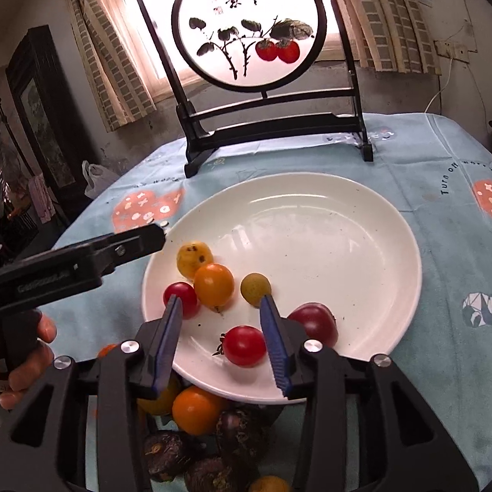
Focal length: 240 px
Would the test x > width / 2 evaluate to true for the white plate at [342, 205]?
Yes.
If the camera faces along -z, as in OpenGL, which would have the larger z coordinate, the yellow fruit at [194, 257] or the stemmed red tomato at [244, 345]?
The stemmed red tomato.
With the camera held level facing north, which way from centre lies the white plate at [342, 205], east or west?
East.
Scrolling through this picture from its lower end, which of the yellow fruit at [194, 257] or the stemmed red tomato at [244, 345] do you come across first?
The stemmed red tomato.
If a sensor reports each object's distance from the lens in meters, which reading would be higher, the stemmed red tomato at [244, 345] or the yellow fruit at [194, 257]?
The yellow fruit.
